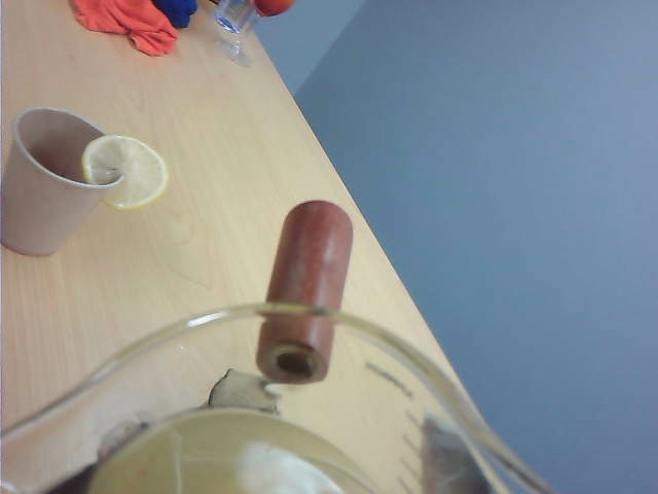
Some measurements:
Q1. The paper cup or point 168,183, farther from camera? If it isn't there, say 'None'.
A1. point 168,183

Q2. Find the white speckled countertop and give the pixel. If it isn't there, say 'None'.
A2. None

